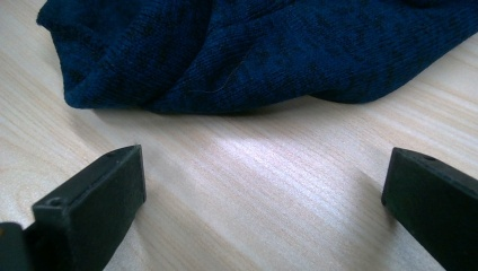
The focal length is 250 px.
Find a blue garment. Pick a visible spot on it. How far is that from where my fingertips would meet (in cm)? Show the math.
Where the fingertips would meet: at (257, 149), depth: about 11.2 cm
Blue garment: at (204, 57), depth: about 10.1 cm
Ahead = object depth - fingertip depth = 10.1 - 11.2 = -1.1 cm
Right of the fingertips: about -2.3 cm
Down from the fingertips: about -3.9 cm
Straight-line distance = sqrt(ahead^2 + right^2 + down^2) = sqrt((-1.1)^2 + (-2.3)^2 + (-3.9)^2) = 4.7 cm
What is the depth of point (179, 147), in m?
0.109
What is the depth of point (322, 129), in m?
0.113
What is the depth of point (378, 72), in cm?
10.4
